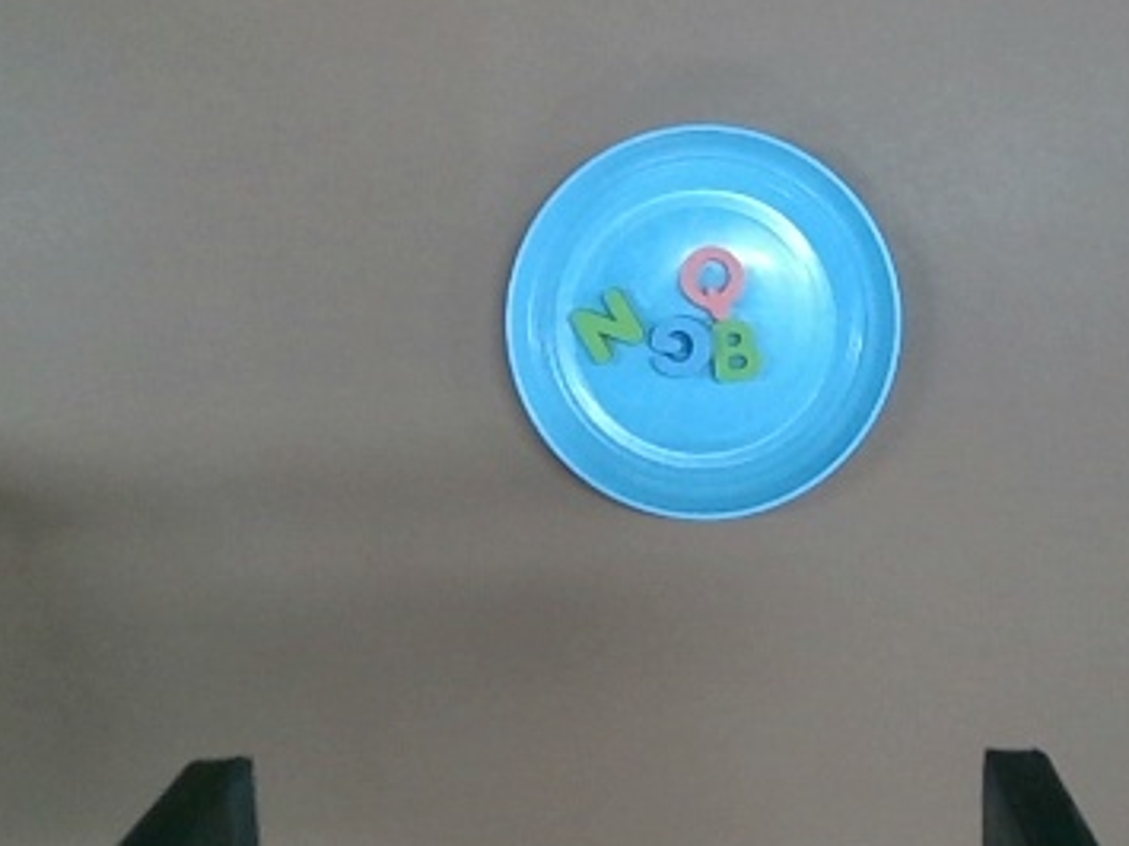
the depth at the blue plate, in centimeters? -> about 63 cm
What's the minimum gripper opening that fits around the blue plate, in centimeters? -> about 20 cm
